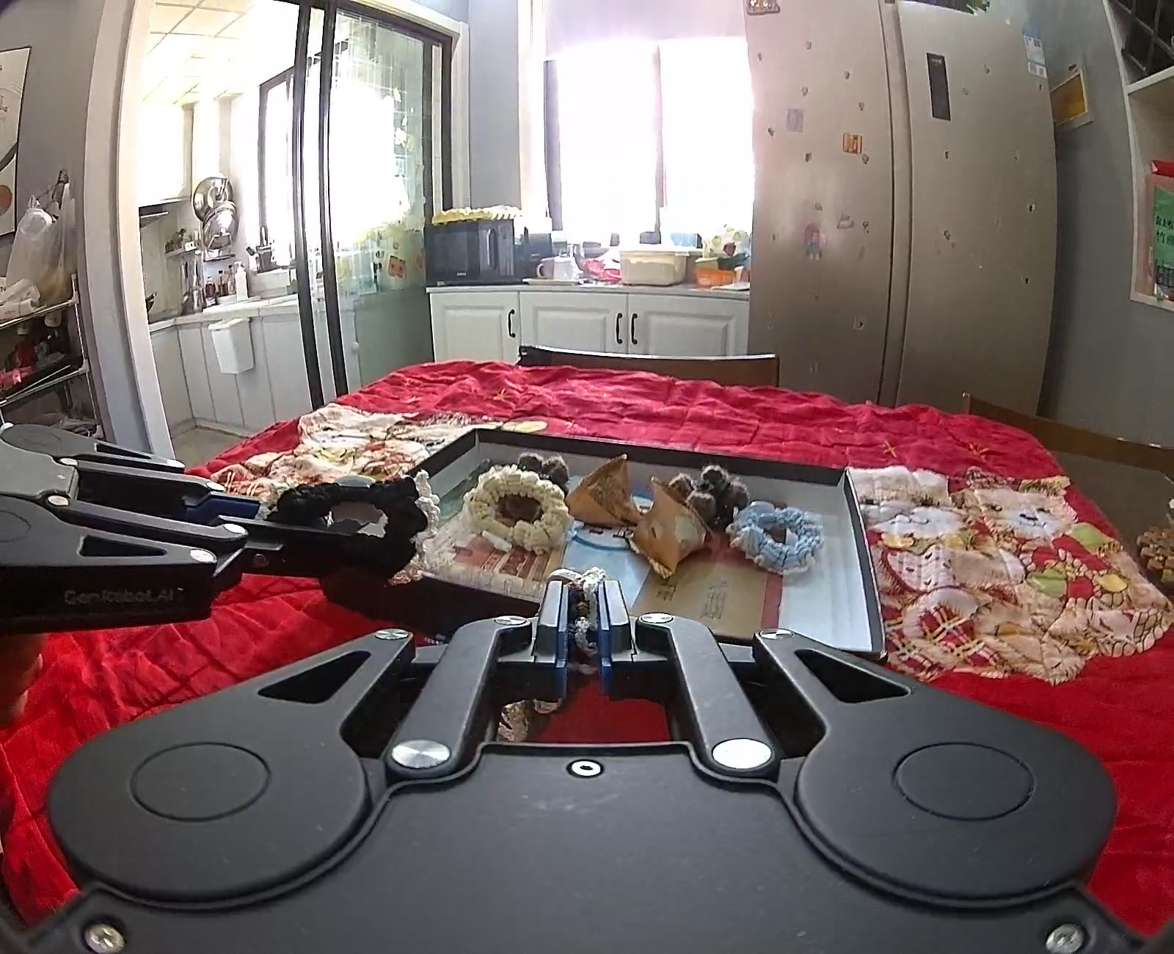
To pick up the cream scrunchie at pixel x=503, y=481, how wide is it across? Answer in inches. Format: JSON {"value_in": 2.8}
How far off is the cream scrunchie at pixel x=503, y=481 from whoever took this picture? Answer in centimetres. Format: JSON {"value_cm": 37.1}
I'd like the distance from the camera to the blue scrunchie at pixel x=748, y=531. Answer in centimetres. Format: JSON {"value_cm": 33.3}
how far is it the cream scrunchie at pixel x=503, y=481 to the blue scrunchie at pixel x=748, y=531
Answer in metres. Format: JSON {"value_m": 0.166}
